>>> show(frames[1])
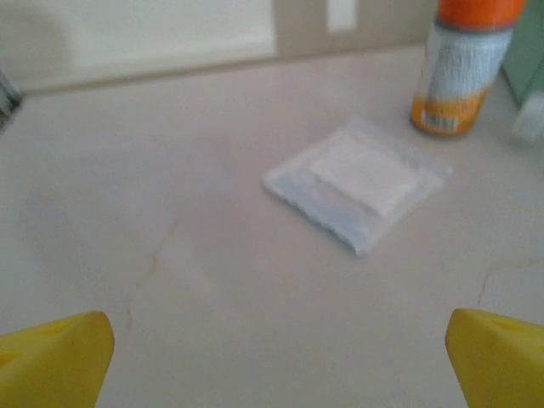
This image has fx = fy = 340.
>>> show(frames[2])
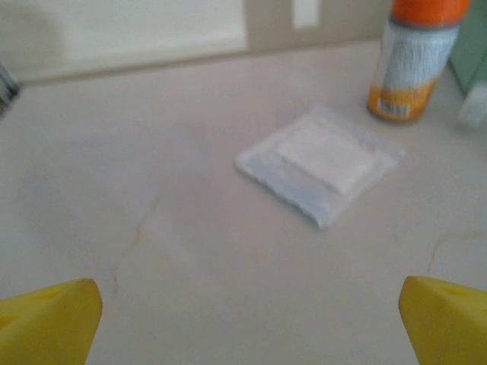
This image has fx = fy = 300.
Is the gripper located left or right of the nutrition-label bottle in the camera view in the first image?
left
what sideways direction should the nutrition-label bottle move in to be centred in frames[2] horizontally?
left
